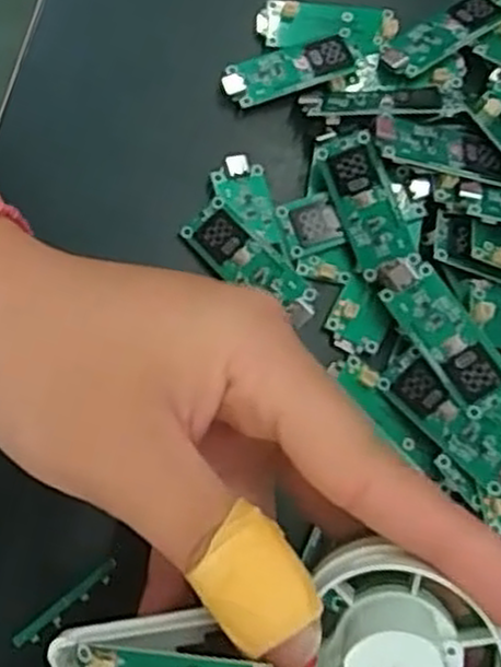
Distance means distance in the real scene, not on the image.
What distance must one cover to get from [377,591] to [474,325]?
11.8cm

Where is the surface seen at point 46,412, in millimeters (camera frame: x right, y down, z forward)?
(-44, 17, 175)

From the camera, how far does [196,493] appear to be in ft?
0.56

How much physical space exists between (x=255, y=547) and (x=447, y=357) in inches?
4.83

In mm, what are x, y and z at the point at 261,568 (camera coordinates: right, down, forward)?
(1, 44, 167)

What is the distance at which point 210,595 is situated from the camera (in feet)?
0.55

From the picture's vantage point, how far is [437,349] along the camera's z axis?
10.62 inches

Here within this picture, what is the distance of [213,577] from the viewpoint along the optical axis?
0.17m

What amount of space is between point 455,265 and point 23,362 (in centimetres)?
15.6

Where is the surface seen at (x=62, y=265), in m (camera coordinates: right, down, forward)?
(-0.045, -0.016, 0.192)

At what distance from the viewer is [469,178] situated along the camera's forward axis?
0.28 meters

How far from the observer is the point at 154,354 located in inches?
6.85

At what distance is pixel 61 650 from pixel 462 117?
0.690ft

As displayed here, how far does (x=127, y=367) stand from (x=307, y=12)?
0.602 feet

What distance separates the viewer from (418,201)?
11.17 inches

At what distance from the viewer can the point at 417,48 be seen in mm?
296

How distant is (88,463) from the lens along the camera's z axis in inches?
6.76
